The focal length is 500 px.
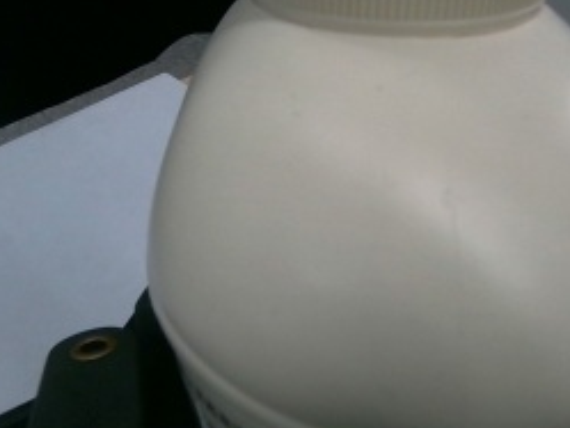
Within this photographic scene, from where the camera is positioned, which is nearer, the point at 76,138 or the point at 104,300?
the point at 104,300

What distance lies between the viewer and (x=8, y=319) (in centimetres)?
28.0

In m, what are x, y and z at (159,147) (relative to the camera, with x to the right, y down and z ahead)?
(-0.091, -0.049, 0.377)

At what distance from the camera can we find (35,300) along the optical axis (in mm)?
288

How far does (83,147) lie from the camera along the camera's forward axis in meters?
0.376

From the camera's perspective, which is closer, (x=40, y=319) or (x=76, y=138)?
(x=40, y=319)

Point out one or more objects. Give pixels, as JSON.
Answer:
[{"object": "cream pump bottle", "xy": [415, 234]}]

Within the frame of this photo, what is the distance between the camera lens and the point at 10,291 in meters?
0.292

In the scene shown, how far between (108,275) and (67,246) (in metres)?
0.038

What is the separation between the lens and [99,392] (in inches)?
2.61

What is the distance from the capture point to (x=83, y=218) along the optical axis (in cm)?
32.9

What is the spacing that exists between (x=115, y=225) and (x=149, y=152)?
0.237ft

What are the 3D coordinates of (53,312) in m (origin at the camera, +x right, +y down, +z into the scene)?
(-0.126, 0.054, 0.282)

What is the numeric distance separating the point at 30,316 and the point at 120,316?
48mm

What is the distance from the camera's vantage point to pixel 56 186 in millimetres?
349

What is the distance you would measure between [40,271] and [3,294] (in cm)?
2.2

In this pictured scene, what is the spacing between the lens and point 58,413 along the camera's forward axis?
6.3 centimetres
